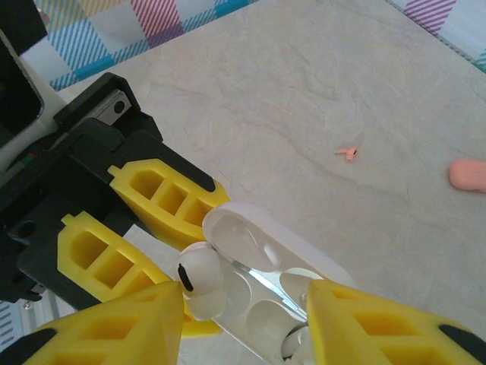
In a mirror-image copy of the picture, is the white earbud located at (201, 277) farther left than the pink earbud located at (348, 152)? Answer: no
Taking the gripper as zero, is the pink earbud located at (348, 152)'s sideways error toward the camera's left or right? Answer: right
To reach the pink case located at (470, 173) from the image centre, should the gripper move towards or away from the image's right edge? Answer: towards
If the white earbud located at (201, 277) and the pink earbud located at (348, 152) were slid sideways until both sat on one line of sight from the camera, which would block the view of the other, the pink earbud located at (348, 152) or the white earbud located at (201, 277)? Answer: the white earbud
